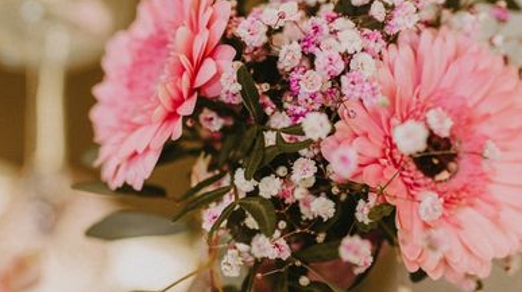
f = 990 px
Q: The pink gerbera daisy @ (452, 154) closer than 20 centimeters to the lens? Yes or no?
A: no
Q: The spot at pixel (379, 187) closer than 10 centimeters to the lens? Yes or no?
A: no
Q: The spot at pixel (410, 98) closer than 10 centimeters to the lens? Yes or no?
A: no
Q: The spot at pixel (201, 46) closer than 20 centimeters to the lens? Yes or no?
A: no
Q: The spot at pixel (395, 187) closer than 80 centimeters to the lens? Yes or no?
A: yes
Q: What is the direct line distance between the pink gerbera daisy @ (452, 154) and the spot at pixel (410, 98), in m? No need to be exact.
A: approximately 0.03 meters
